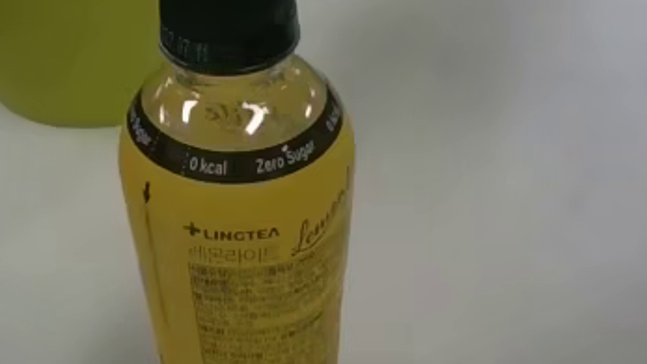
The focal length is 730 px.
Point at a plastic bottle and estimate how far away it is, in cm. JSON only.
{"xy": [237, 182], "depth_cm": 16.9}
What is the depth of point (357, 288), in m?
0.357
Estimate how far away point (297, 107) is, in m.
0.172
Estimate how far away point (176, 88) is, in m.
0.168
